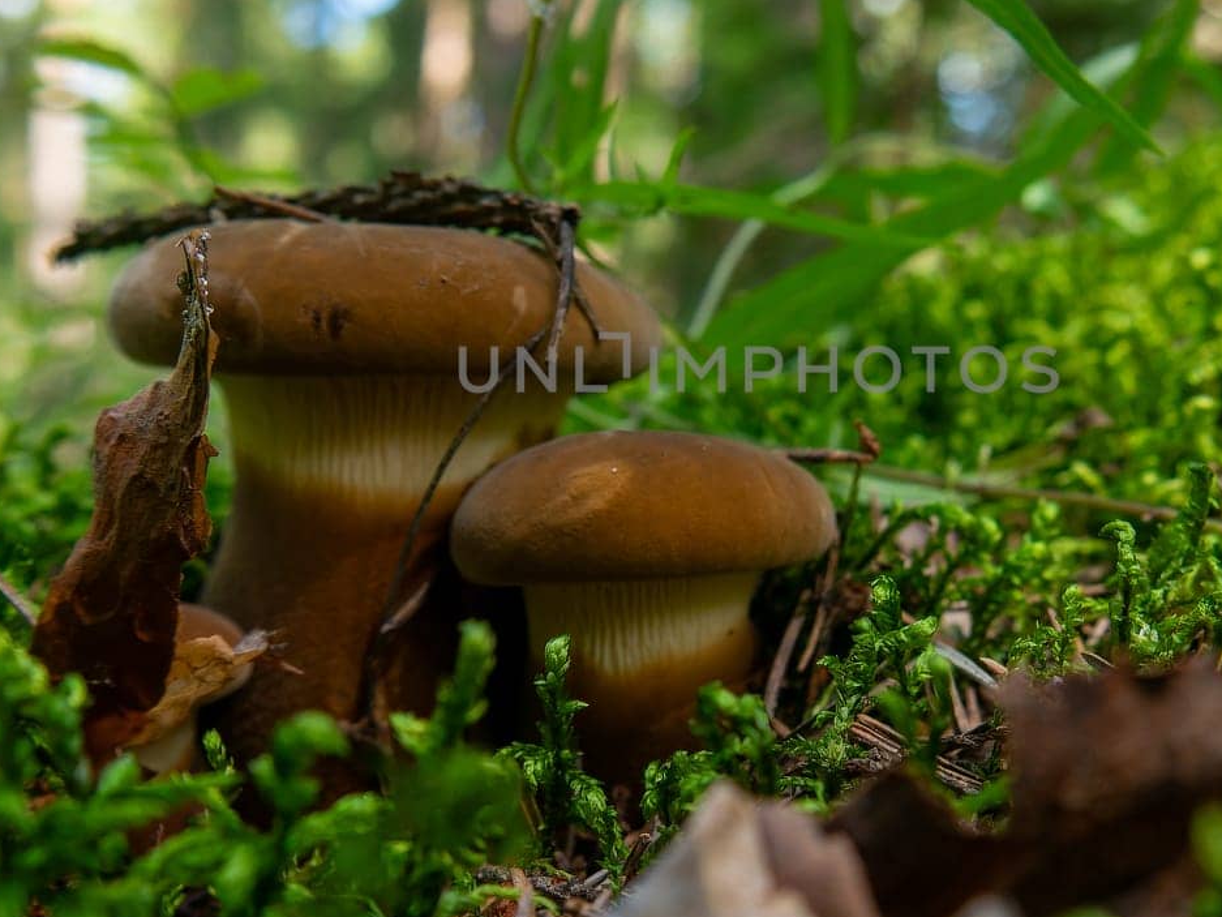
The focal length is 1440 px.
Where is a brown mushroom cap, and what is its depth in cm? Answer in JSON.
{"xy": [373, 303], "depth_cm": 14.6}
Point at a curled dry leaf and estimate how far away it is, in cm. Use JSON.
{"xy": [138, 540], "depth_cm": 13.1}
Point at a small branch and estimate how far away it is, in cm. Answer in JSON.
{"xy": [335, 204], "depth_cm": 16.4}
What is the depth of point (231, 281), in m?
0.15
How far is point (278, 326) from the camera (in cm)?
14.5
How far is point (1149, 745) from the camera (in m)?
0.09
